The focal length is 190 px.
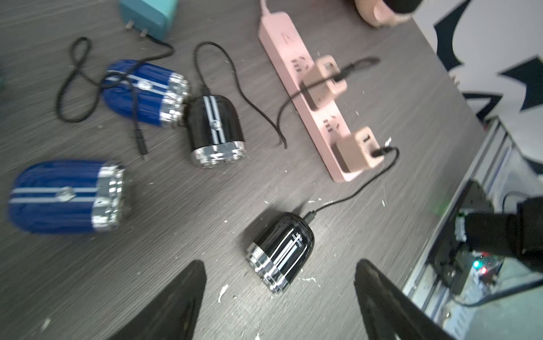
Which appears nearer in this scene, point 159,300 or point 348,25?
point 159,300

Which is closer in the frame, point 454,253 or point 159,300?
point 159,300

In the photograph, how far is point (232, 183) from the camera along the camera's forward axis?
0.22m

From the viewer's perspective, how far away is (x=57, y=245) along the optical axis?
0.524 feet

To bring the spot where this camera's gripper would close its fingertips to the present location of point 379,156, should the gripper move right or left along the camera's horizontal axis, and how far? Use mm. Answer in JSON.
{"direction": "right", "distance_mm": 110}

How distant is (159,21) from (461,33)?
23.00 inches

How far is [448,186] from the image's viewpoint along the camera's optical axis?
353mm

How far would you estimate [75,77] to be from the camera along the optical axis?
0.19 meters

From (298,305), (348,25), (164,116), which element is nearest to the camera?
(164,116)

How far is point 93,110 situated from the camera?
0.19 meters

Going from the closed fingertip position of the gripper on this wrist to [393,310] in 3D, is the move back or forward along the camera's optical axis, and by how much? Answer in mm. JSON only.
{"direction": "back", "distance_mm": 34}

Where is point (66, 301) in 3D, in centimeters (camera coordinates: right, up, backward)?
(-17.1, -10.5, -15.5)

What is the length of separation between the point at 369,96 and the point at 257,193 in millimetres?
253

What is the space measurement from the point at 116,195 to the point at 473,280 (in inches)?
20.35

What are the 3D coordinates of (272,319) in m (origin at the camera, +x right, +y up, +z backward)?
(-0.005, -0.157, -0.205)

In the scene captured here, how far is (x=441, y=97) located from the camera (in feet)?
1.32

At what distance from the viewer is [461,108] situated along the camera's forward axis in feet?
1.39

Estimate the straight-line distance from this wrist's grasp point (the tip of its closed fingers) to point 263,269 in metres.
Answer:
0.10

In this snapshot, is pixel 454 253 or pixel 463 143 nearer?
pixel 454 253

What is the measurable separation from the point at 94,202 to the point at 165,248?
7.1 centimetres

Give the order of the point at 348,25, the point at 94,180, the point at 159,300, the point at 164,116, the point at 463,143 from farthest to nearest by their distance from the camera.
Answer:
the point at 463,143, the point at 348,25, the point at 164,116, the point at 94,180, the point at 159,300

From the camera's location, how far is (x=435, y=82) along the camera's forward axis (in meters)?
0.41

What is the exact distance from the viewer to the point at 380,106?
1.096 feet

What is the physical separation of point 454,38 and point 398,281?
50.3 centimetres

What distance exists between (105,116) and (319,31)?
319 mm

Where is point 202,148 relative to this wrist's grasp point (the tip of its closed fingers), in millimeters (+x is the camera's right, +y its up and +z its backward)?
(-74, 65, -92)

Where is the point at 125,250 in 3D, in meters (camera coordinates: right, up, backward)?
(-0.139, -0.075, -0.174)
